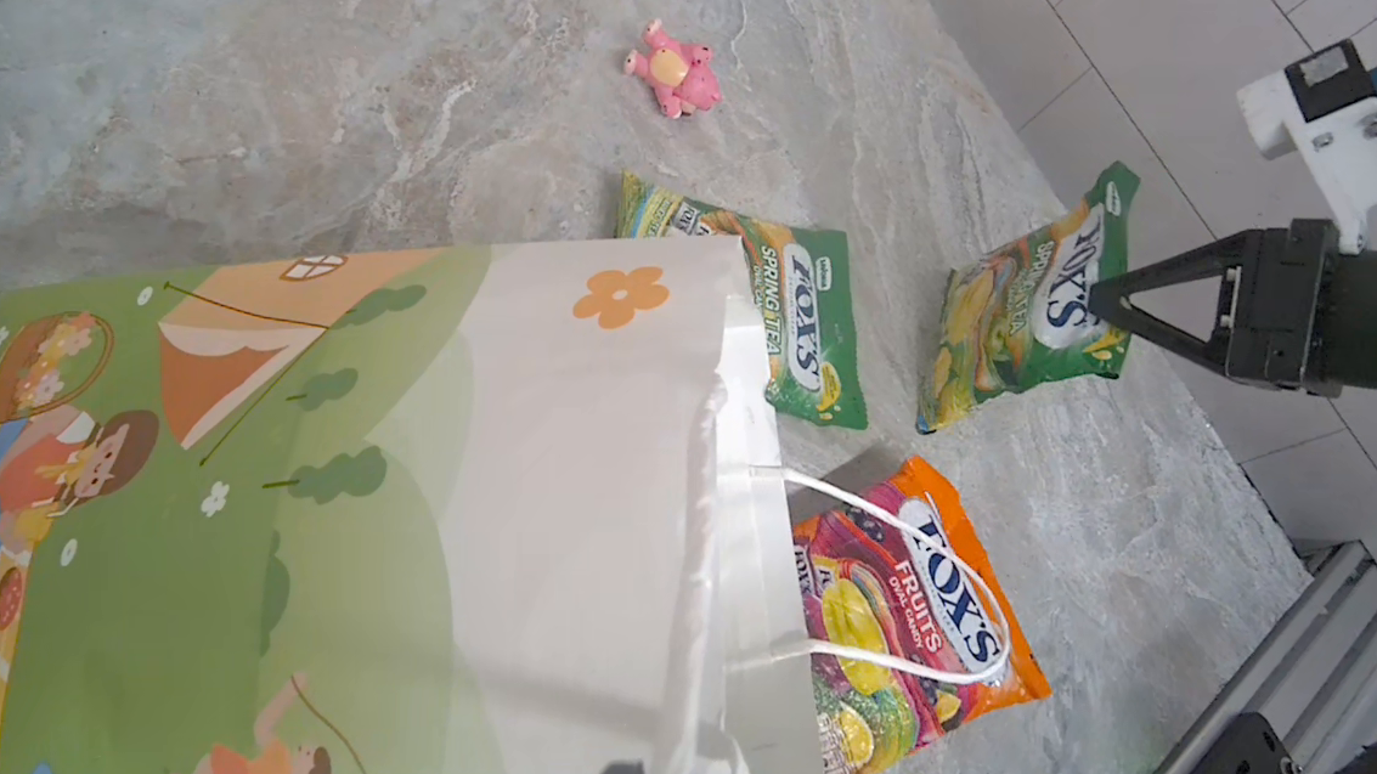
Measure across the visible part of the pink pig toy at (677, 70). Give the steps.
Actual size ≈ 6.3 cm
Edge pixels: (644, 34), (711, 106)
Size in pixels = sqrt((711 - 644)^2 + (106 - 34)^2) = 98 px
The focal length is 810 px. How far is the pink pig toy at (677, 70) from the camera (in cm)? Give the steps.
Depth = focal length * actual size / size in pixels = 810 * 6.3 / 98 = 52.1 cm
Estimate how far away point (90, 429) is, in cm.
22.5
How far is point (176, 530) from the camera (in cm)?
19.7
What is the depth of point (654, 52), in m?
0.550
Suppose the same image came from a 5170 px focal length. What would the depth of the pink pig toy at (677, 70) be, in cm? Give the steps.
Depth = focal length * actual size / size in pixels = 5170 * 6.3 / 98 = 332.4 cm
